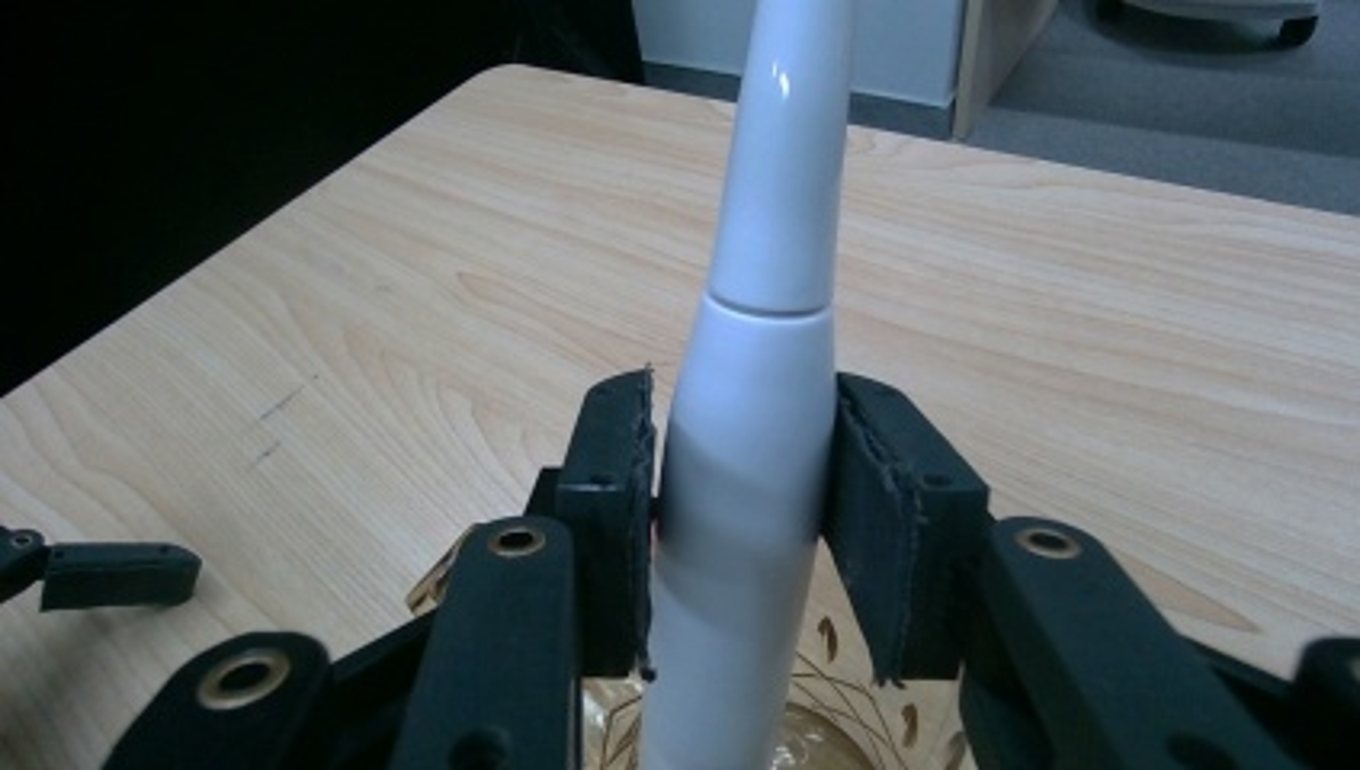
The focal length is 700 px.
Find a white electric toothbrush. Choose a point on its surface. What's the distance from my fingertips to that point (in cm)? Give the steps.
Where the fingertips would meet: at (733, 438), depth ≈ 11.2 cm
White electric toothbrush: at (752, 412), depth ≈ 8.5 cm
Forward = object depth - fingertip depth = 8.5 - 11.2 = -2.7 cm
Right of the fingertips ≈ 0.0 cm
Down from the fingertips ≈ -0.5 cm
Total distance = √(forward² + right² + down²) = √((-2.7)² + 0.0² + (-0.5)²) = 2.7 cm
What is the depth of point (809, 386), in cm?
8.6
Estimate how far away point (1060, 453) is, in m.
0.22
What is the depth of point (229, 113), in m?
1.02
